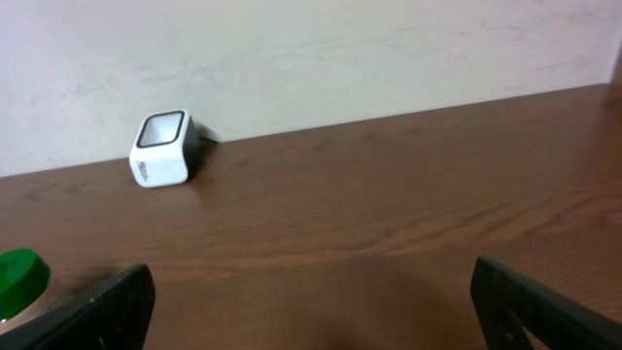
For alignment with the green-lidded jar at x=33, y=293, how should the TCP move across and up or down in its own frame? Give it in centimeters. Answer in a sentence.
In the end effector's frame, pointing the fingers straight at the green-lidded jar at x=33, y=293 calls for a shift of 22cm left and 12cm down.
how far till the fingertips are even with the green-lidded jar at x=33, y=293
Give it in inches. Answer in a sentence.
The gripper's remaining advance to be level with the green-lidded jar at x=33, y=293 is 4in.
